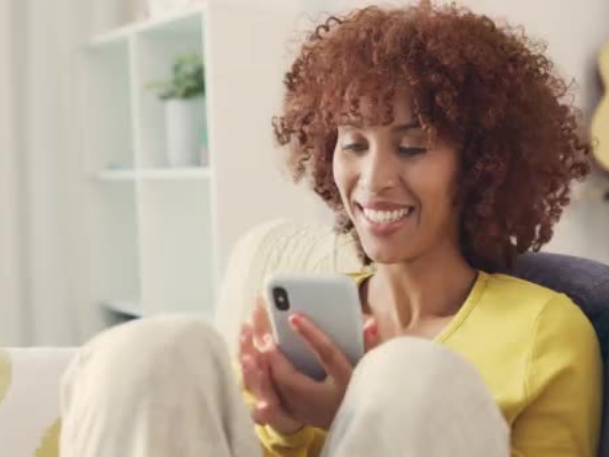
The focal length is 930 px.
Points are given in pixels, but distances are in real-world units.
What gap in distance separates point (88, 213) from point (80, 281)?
7.7 inches

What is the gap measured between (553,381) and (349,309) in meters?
0.21

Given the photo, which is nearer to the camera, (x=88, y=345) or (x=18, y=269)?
(x=88, y=345)

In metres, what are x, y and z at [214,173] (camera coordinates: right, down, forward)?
(-0.20, -0.12, 2.06)

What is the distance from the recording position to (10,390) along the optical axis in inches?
44.7

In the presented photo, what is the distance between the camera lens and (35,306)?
2569 millimetres

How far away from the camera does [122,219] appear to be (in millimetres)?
2728

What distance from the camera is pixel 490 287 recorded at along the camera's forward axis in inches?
41.2

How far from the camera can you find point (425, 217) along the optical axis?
105cm

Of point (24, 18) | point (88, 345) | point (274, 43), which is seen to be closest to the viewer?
point (88, 345)

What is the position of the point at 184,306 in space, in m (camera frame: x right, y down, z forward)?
(-0.32, 0.21, 2.46)

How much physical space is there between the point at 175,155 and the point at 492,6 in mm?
869

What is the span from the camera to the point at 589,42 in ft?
8.24

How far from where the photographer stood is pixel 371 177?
40.8 inches

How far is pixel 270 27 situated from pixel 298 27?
0.34 feet

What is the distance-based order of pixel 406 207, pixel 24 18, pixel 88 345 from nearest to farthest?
pixel 88 345 < pixel 406 207 < pixel 24 18

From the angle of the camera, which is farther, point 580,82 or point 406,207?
point 580,82

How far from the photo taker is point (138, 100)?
2.35 m

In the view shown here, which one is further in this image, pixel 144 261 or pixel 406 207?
pixel 144 261

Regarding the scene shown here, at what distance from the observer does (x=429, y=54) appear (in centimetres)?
103

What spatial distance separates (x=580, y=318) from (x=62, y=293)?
6.21ft

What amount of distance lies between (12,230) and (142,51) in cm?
60

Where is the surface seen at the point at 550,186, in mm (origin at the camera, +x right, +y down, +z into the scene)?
(288, -49, 1097)
